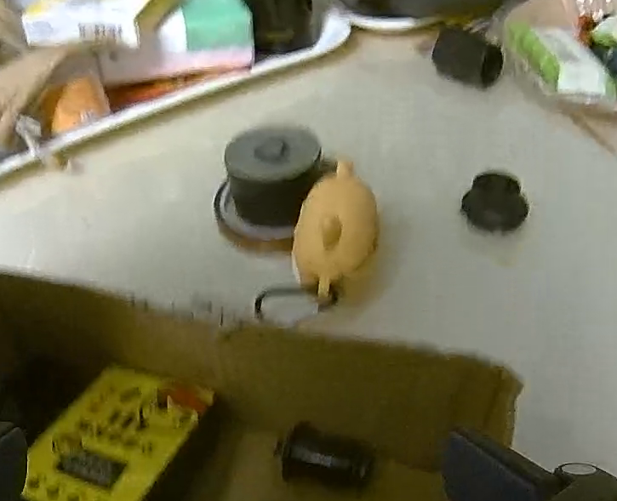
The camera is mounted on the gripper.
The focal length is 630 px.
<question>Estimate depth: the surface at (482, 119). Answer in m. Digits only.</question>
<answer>0.465</answer>
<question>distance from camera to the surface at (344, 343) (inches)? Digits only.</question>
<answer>8.6</answer>
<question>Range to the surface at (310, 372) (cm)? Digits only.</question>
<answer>23.3</answer>
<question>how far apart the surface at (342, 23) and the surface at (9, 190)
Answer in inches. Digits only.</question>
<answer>13.4</answer>
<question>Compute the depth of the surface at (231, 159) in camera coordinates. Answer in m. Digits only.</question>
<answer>0.377</answer>
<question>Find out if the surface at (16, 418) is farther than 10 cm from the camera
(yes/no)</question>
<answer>yes</answer>
